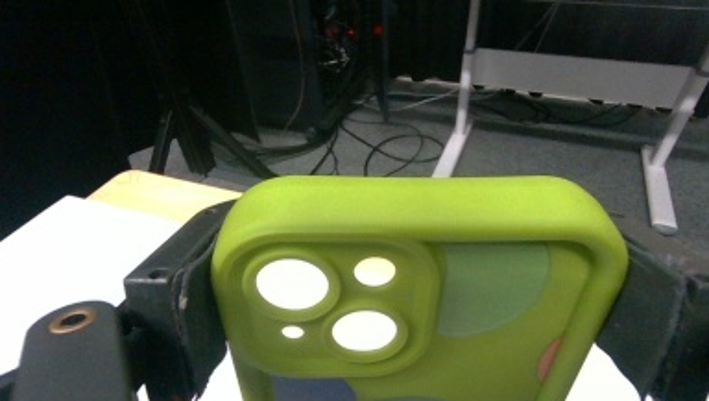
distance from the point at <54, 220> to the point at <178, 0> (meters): 1.1
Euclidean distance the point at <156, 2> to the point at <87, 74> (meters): 0.3
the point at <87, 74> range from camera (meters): 1.3
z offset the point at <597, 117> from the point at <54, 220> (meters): 1.3
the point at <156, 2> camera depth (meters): 1.3
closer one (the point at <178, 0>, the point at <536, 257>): point at <536, 257>
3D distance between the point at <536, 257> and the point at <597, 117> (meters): 2.1
